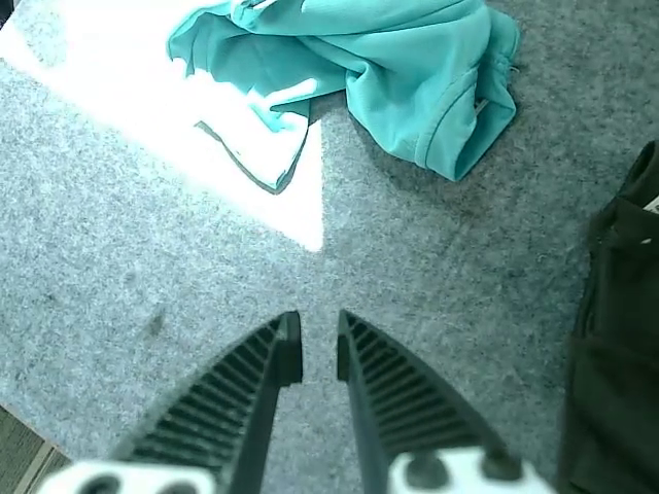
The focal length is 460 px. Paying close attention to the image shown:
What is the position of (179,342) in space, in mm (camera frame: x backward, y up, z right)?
(-304, -62, -97)

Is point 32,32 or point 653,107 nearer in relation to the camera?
point 653,107

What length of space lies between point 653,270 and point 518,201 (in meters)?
0.079

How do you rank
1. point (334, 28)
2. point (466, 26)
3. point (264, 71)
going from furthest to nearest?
point (264, 71), point (334, 28), point (466, 26)

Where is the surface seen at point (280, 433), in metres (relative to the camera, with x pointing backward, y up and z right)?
(-0.286, -0.114, -0.029)

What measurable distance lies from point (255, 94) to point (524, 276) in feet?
0.655

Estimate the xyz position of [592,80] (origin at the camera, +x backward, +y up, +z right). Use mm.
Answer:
(-288, 103, 164)

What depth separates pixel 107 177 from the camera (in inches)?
12.91

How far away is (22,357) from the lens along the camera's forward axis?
31.7cm

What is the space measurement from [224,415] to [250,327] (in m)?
0.211

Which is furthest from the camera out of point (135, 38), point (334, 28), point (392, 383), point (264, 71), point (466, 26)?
point (135, 38)

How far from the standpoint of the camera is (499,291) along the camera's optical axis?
27.9 centimetres

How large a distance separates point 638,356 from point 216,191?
10.64 inches

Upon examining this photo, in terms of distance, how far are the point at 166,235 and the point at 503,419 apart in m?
0.241

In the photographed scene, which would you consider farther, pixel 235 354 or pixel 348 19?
pixel 348 19

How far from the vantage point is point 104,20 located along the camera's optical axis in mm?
347

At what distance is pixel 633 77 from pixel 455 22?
130mm

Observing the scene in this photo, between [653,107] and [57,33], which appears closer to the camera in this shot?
[653,107]

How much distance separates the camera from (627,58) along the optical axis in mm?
288

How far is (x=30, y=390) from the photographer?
0.312m

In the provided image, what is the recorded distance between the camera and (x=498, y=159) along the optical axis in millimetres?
288

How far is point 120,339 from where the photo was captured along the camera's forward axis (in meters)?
0.309

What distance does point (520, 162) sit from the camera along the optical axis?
28.7cm
